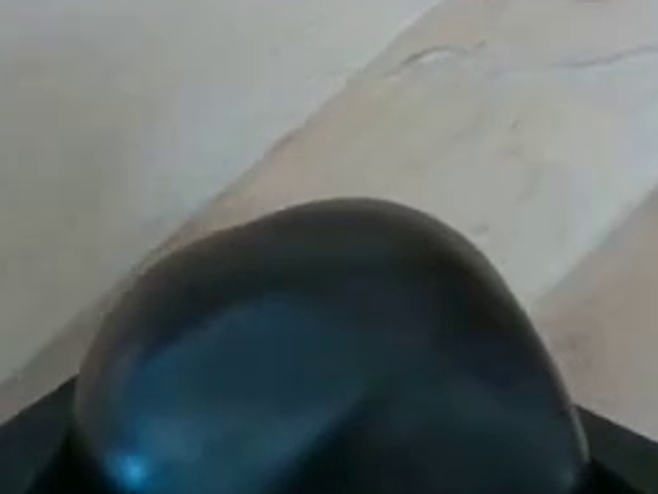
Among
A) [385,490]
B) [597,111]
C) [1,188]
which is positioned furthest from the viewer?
[597,111]

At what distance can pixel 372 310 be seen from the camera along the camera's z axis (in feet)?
0.251

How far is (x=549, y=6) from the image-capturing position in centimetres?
13.4

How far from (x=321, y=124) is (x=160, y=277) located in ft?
0.151

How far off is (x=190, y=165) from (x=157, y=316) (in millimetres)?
40

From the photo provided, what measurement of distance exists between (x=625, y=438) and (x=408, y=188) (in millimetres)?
51

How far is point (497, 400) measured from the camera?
0.251ft

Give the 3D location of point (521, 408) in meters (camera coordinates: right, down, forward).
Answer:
(0.017, 0.015, 0.078)

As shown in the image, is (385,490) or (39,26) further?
(39,26)

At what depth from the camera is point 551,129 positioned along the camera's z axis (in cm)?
13.6

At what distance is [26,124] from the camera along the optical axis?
0.107 meters

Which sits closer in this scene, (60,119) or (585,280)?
(60,119)

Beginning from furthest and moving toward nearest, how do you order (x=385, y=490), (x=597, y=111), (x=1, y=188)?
(x=597, y=111)
(x=1, y=188)
(x=385, y=490)

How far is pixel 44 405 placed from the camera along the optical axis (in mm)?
92

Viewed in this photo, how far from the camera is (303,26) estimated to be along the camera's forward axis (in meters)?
0.120

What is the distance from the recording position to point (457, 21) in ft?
0.422

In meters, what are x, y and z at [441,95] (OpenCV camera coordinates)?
(0.016, -0.023, 0.129)

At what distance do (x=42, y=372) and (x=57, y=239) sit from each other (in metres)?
0.019

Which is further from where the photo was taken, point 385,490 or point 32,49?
point 32,49

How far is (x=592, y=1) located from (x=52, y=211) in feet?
0.294

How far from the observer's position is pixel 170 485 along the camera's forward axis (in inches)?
2.89

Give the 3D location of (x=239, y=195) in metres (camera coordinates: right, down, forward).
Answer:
(-0.013, -0.007, 0.118)
